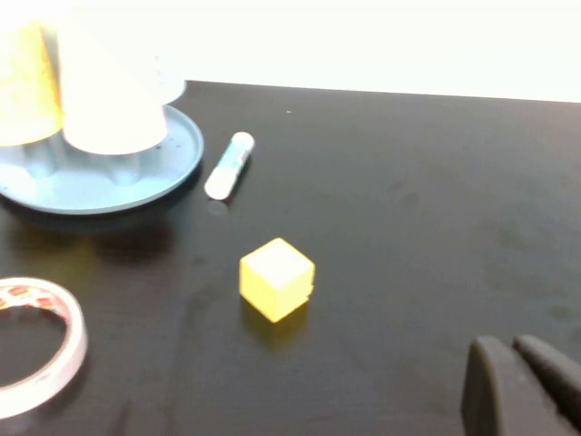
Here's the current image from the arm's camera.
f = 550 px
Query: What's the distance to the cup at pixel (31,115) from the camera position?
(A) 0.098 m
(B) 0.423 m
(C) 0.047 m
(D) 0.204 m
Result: B
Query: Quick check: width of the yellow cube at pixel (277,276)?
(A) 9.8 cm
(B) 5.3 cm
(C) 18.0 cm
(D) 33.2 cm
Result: B
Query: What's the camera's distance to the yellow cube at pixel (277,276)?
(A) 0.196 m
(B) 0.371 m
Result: B
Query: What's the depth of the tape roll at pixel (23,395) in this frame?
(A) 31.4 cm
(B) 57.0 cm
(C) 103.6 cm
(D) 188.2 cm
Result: A
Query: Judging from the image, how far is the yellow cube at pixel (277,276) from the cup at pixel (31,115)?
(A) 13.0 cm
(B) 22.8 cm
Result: B
